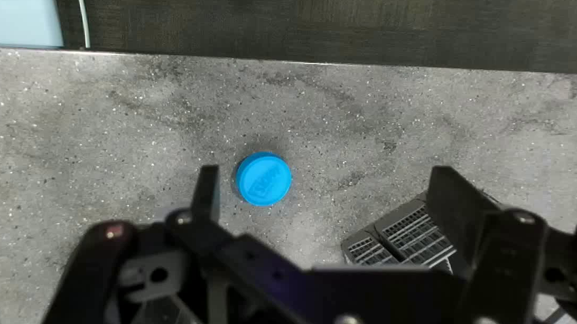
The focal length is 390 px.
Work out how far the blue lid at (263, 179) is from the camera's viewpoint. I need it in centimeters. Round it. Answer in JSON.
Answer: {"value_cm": 52}
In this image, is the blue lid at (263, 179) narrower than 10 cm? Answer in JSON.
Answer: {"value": true}
